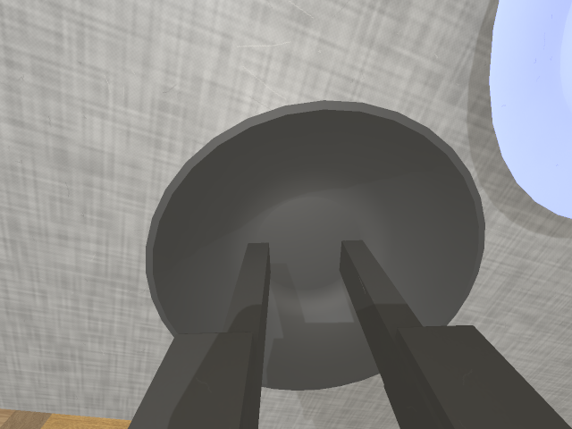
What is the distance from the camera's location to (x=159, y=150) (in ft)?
0.389

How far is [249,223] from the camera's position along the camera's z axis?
13.3cm

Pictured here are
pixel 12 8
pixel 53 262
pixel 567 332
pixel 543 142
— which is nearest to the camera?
pixel 12 8

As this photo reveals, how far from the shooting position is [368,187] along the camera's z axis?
0.407ft

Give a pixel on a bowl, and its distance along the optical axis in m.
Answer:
(304, 217), 0.134 m

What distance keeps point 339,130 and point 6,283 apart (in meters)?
0.225

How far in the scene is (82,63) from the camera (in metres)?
0.103

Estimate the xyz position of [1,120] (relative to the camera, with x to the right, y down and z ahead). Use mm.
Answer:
(-142, -47, 109)

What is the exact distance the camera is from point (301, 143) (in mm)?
101

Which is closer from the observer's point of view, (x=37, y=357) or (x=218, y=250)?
(x=218, y=250)

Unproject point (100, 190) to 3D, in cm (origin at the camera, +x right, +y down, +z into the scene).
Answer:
(-10.6, -1.3, 12.4)

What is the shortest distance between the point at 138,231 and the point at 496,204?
0.230 metres

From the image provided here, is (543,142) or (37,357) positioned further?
(37,357)

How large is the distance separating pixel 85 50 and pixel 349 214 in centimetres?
15.6

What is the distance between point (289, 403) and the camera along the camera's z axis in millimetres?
208

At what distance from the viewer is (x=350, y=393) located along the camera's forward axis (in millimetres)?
209

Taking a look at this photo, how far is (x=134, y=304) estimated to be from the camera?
0.155 m
